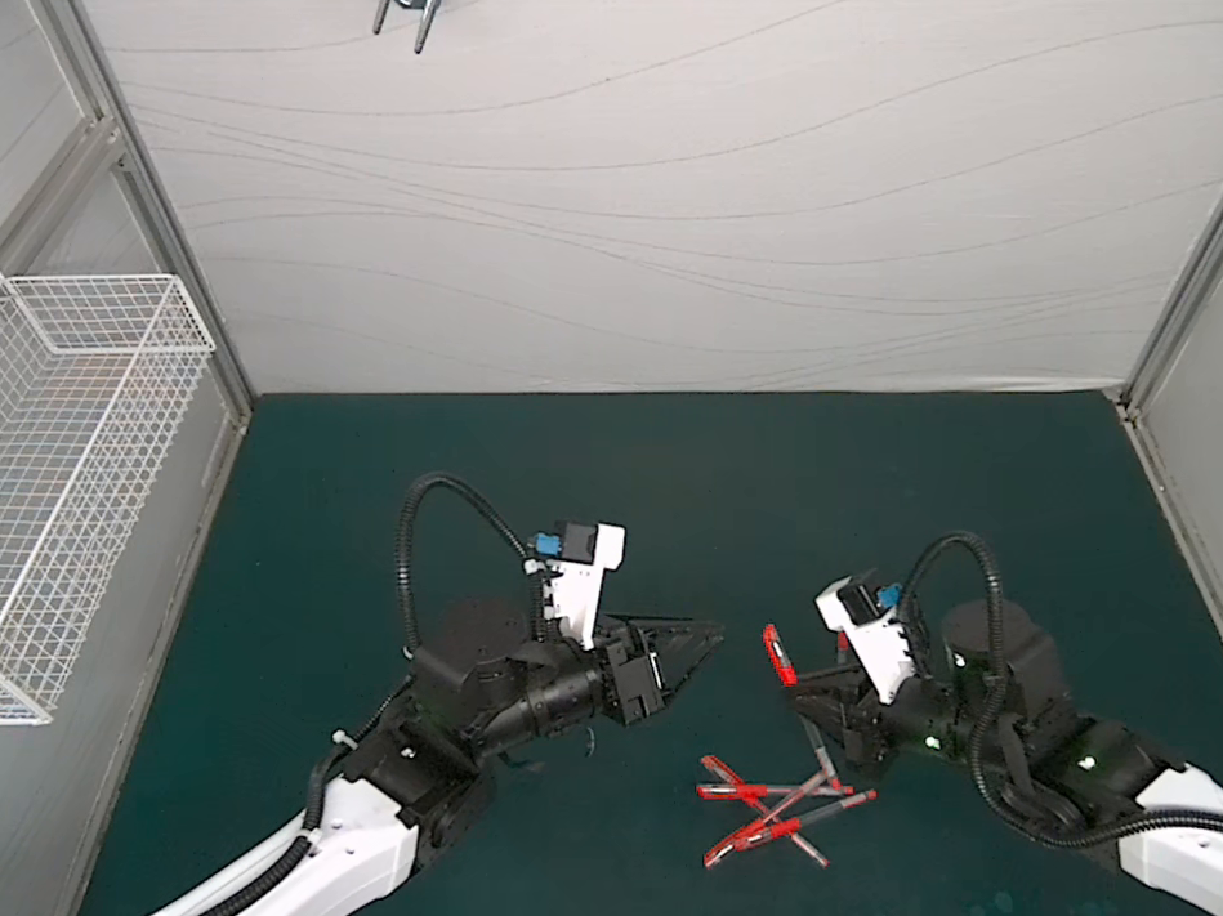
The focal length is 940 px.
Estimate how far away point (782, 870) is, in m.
0.857
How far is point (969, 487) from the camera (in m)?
1.169
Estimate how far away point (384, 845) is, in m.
0.547
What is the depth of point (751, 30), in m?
0.908
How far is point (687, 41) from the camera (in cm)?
90.3
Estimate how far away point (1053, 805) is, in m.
0.591
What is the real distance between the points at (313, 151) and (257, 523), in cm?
44.9
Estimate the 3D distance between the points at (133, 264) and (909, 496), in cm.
92.0
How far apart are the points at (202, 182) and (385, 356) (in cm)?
29.2
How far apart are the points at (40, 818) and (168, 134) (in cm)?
68.0
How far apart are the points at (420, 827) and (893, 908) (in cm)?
47.6
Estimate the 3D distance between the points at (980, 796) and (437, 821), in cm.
34.9
